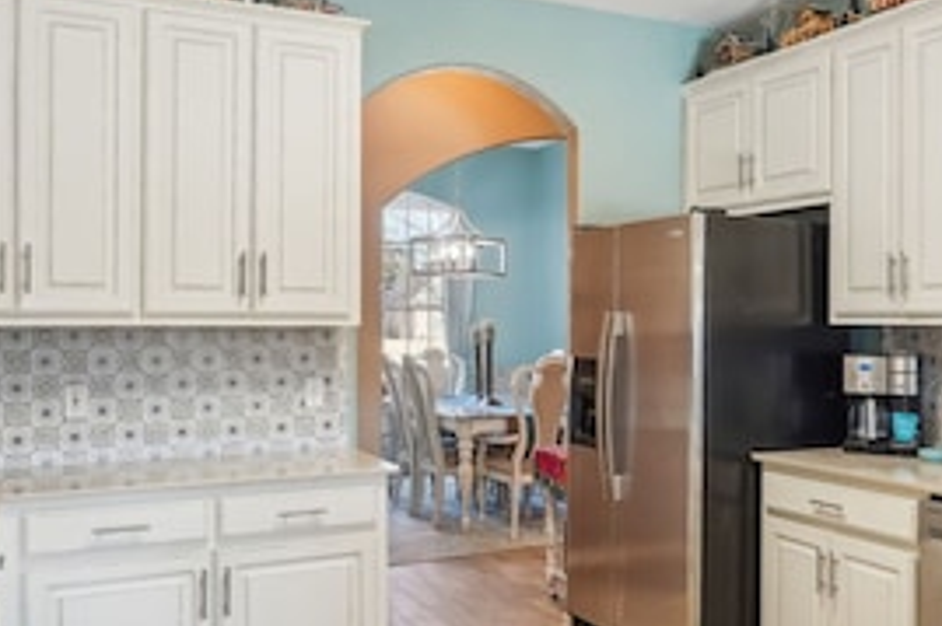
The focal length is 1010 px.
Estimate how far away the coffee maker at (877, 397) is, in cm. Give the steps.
Opposite edges: (882, 353), (882, 451)
Actual span ~ 34.2 cm
Span in pixels = 451 - 353 = 98 px
Distance from the camera = focal length * actual span / span in pixels = 1010 * 34.2 / 98 = 352.5 cm
